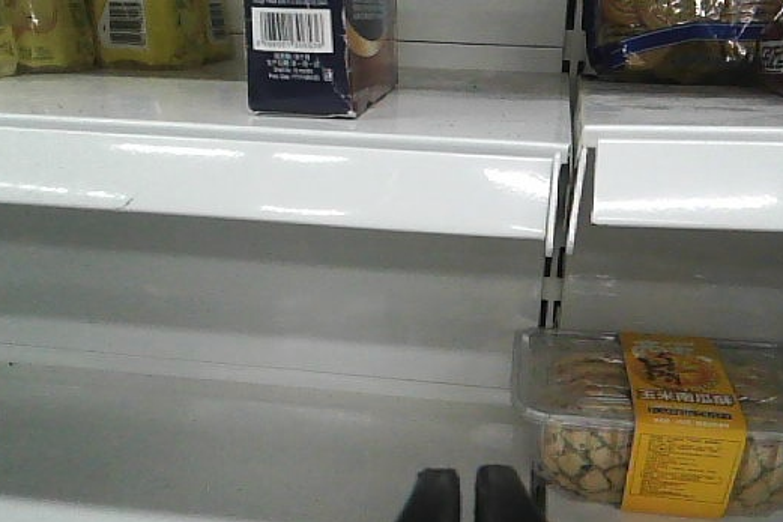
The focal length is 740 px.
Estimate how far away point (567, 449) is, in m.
0.537
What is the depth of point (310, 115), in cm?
30.1
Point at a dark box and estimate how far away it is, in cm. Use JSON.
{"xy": [322, 56], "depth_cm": 28.9}
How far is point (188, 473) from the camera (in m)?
0.590
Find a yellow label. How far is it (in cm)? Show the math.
Position in the image: (690, 420)
Opposite edges: (636, 425), (744, 423)
Apparent size = √((744 − 636)² + (425 − 423)²) = 108 px
Real size ≈ 7.1 cm
Distance from the camera = focal length × real size / apparent size = 740 × 7.1 / 108 = 48.6 cm
